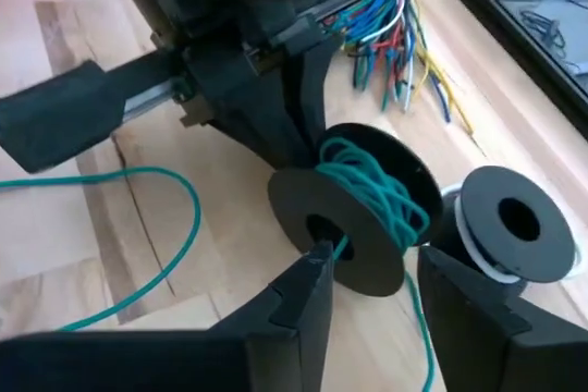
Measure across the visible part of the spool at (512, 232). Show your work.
True size ≈ 7.8 cm
Endpoints: (445, 190), (571, 270)
Size in pixels = √((571 - 445)² + (270 - 190)²) = 149 px
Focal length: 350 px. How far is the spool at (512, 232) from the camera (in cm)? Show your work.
Distance from the camera = focal length · true size / size in pixels = 350 · 7.8 / 149 = 18.3 cm
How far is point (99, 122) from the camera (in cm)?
10.6
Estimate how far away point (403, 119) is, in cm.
24.6
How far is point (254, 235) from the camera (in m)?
0.169
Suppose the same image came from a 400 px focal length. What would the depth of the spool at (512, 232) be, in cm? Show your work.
Distance from the camera = focal length · true size / size in pixels = 400 · 7.8 / 149 = 20.9 cm
